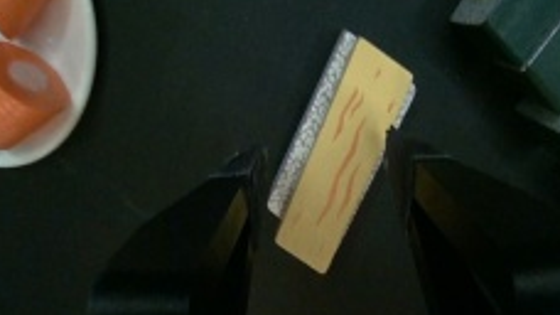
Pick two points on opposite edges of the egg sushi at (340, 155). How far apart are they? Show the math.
Actual span ~ 3.3 cm
Edge pixels: (297, 133), (374, 172)
Span in the image = sqrt((374 - 297)**2 + (172 - 133)**2) = 86 px
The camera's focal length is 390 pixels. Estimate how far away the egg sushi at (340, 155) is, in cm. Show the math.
Distance from the camera = focal length * actual span / span in the image = 390 * 3.3 / 86 = 15.0 cm
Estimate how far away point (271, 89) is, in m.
0.18
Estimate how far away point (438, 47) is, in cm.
17.6
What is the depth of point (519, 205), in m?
0.09
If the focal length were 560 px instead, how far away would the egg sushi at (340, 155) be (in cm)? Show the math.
Distance from the camera = focal length * actual span / span in the image = 560 * 3.3 / 86 = 21.5 cm
